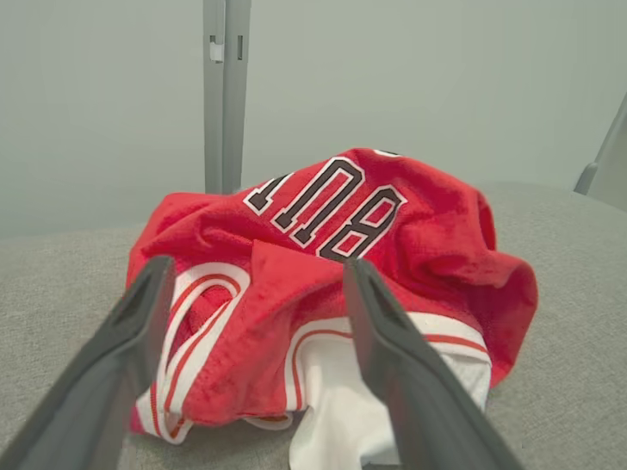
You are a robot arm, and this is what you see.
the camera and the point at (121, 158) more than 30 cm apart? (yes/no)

yes

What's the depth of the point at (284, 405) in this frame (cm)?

~19.2 cm

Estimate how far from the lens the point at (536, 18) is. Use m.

~0.884 m

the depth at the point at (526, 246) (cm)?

~44.3 cm

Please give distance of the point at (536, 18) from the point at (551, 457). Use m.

~0.894 m

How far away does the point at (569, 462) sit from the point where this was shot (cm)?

~23.3 cm

